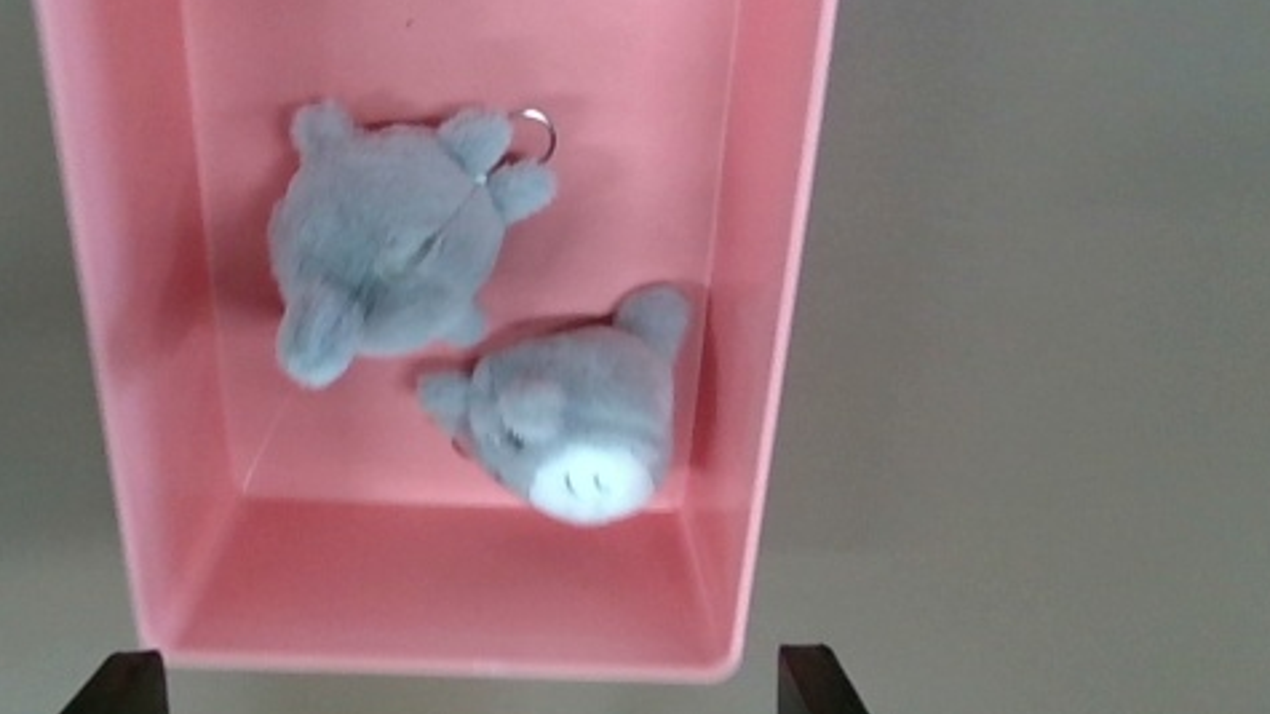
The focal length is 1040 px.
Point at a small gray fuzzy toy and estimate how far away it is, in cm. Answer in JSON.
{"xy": [562, 415], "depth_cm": 40.1}
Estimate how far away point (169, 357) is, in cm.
42.0
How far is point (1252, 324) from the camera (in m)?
0.458
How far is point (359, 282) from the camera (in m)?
0.373
